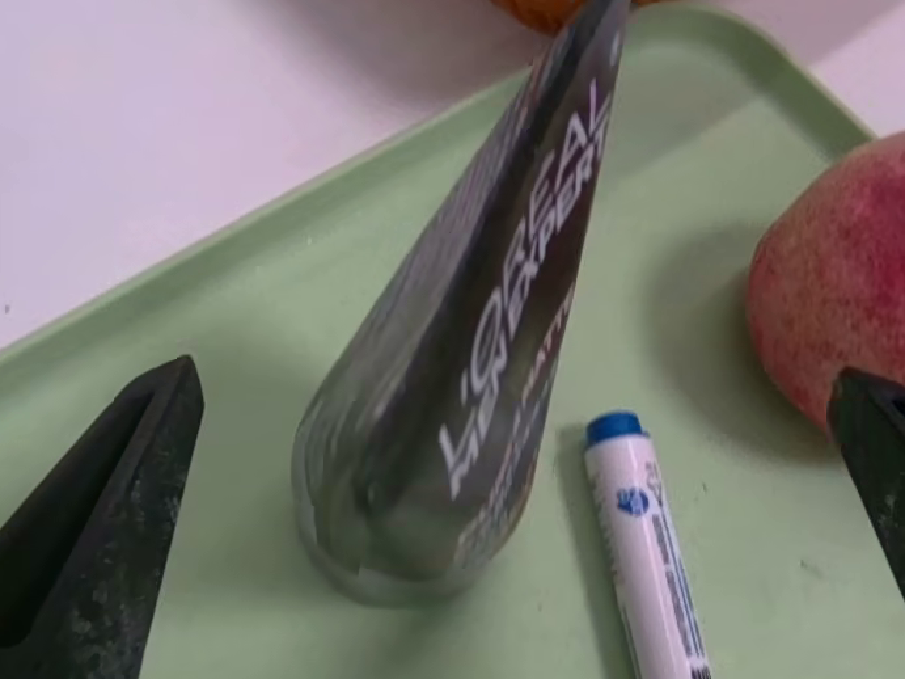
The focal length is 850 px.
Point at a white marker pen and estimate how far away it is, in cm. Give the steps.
Position in the image: (633, 505)
Edges: (631, 650), (698, 633)
Size in pixels = √((698 - 631)² + (650 - 633)²) = 69 px
Real size ≈ 1.5 cm
Depth = focal length · real size / size in pixels = 850 · 1.5 / 69 = 18.5 cm
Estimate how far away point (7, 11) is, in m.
0.24
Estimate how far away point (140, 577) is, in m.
0.10
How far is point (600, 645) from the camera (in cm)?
19.2
